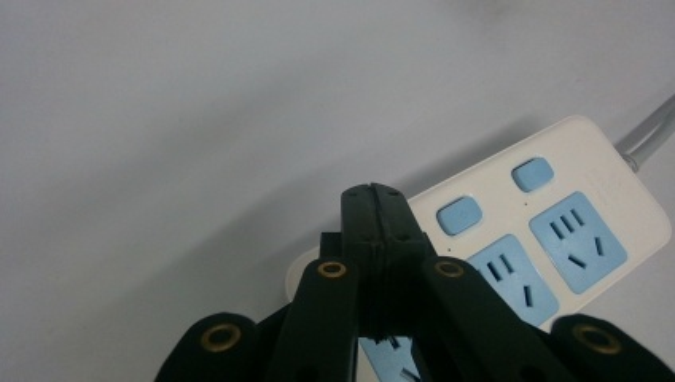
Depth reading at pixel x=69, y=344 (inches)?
5.2 in
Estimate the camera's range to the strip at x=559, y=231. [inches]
5.6 in
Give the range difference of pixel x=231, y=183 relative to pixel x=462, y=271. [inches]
3.4 in
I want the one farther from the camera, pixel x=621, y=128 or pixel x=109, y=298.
Pixel x=621, y=128
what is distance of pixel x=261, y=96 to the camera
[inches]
6.9 in
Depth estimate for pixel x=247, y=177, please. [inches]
6.4 in
